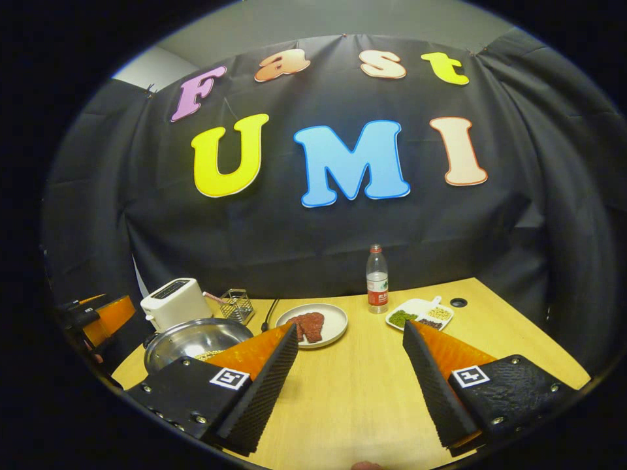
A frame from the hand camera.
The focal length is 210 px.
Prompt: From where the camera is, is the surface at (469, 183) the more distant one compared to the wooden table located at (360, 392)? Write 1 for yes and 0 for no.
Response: 1

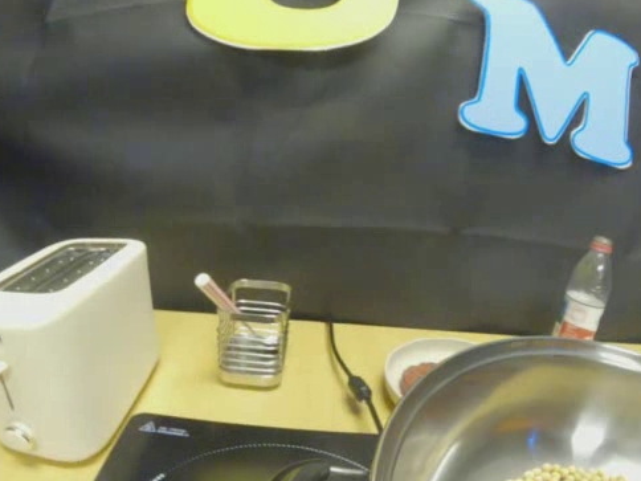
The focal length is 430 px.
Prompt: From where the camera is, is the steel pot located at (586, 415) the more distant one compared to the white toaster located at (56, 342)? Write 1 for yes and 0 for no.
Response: 0

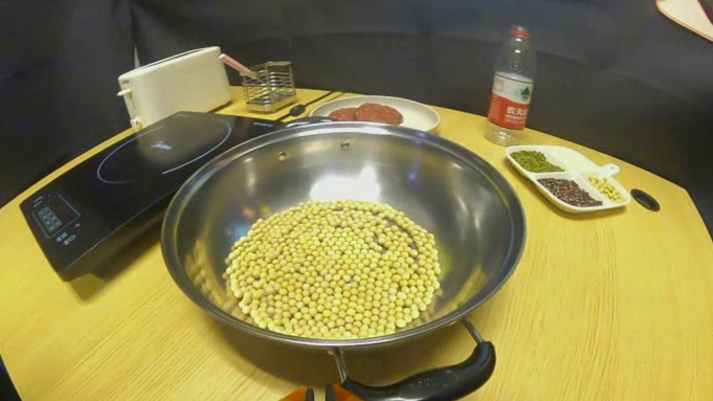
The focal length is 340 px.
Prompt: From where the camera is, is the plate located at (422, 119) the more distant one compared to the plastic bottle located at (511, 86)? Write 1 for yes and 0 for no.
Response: 1

